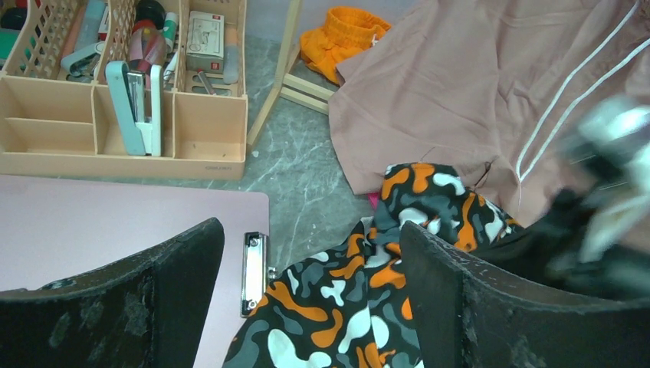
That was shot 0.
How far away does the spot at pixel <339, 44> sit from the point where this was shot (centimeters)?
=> 57.0 cm
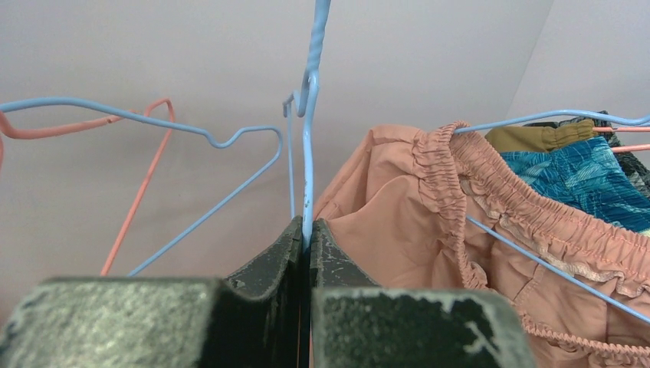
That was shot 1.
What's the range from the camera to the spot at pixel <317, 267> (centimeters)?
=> 8.8 cm
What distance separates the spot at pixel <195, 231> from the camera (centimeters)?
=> 42.8 cm
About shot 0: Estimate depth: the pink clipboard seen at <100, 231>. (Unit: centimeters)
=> 36.1 cm
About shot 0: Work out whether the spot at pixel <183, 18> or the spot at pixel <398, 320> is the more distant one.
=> the spot at pixel <183, 18>
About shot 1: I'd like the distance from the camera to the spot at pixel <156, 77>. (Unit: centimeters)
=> 32.4 cm
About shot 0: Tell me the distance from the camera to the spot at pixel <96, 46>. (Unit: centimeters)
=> 45.4 cm
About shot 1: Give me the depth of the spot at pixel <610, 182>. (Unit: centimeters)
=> 26.1 cm
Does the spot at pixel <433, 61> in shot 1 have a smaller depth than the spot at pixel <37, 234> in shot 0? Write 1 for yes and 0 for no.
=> 0
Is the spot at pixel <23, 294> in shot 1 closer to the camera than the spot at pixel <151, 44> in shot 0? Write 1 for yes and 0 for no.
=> 1
